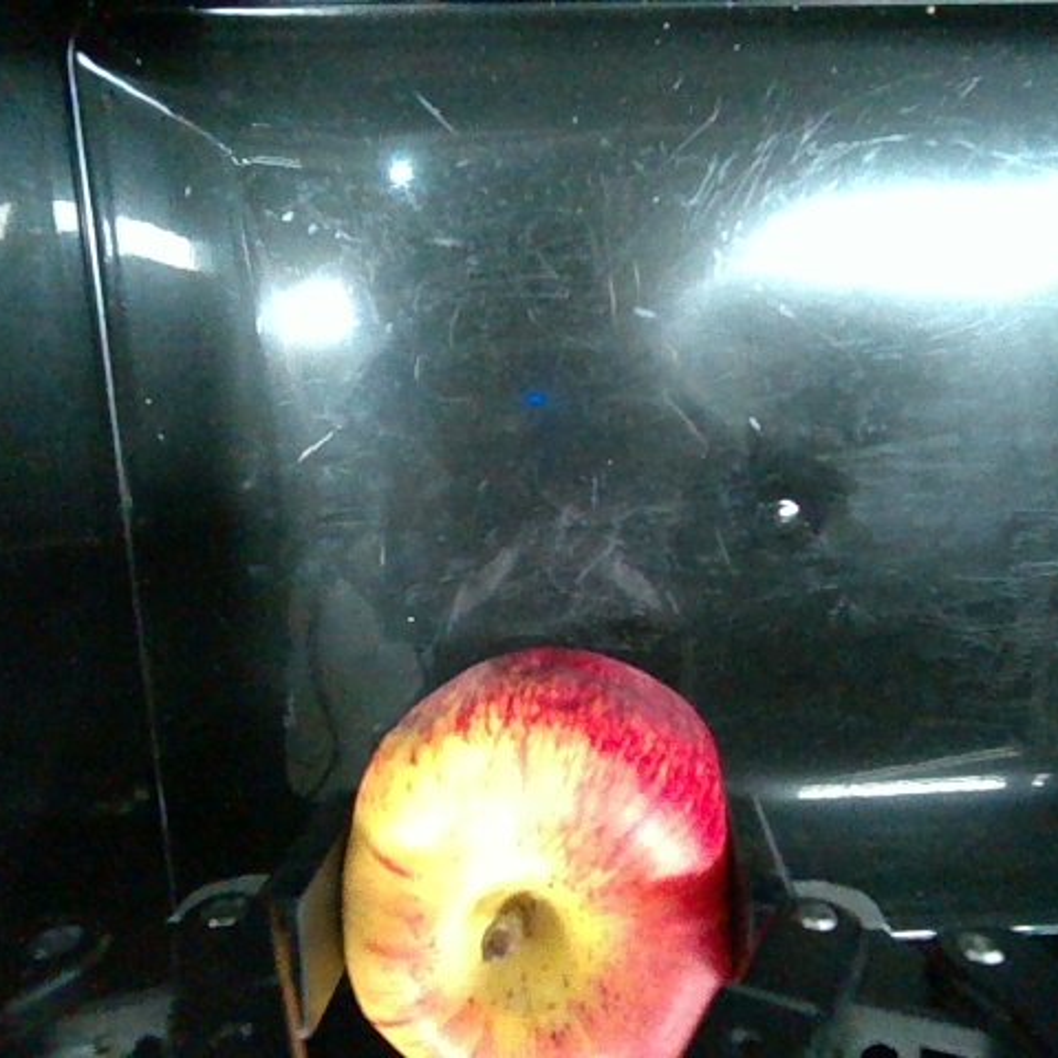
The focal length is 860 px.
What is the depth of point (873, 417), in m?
0.192
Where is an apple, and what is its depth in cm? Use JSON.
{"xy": [538, 862], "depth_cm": 13.1}
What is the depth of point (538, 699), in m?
0.143
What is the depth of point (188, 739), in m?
0.204
